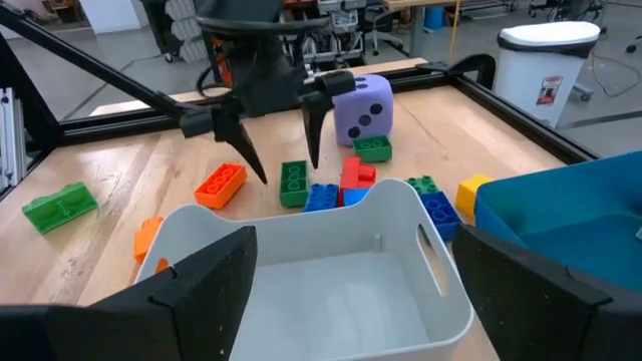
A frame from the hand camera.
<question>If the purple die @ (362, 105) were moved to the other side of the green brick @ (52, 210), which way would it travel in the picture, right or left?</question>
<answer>left</answer>
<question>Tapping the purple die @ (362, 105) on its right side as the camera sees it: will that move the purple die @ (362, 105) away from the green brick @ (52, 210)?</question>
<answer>no</answer>
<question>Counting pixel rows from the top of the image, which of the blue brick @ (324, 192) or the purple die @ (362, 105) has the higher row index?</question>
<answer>the blue brick</answer>
